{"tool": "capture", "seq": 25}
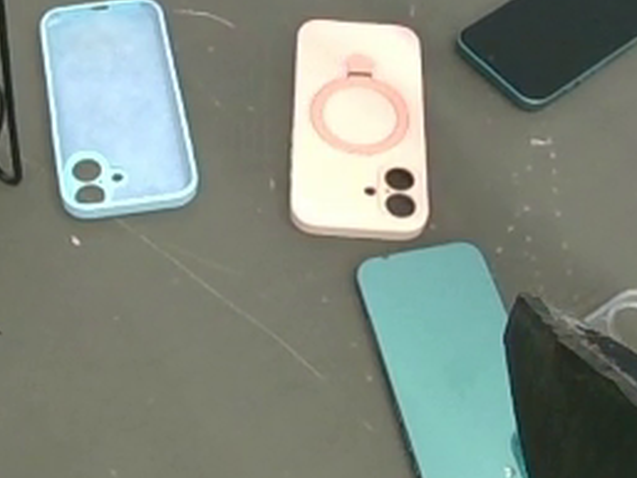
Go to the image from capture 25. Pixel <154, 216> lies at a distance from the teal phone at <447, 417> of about 187mm.
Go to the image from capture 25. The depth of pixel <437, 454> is 468mm.
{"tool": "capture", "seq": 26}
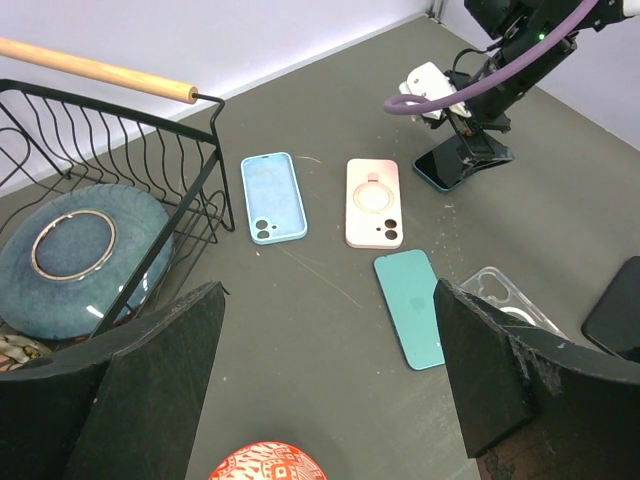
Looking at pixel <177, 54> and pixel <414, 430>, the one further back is pixel <177, 54>.
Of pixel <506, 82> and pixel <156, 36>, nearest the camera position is pixel <506, 82>.
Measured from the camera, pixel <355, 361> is 438mm away.
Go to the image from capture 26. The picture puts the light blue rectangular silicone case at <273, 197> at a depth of 558mm.
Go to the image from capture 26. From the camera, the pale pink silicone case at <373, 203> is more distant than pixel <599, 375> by 484mm.
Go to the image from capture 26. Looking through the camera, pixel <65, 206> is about 480mm away.
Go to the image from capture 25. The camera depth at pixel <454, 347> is 498mm.
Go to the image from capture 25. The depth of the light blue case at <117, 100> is 562mm.
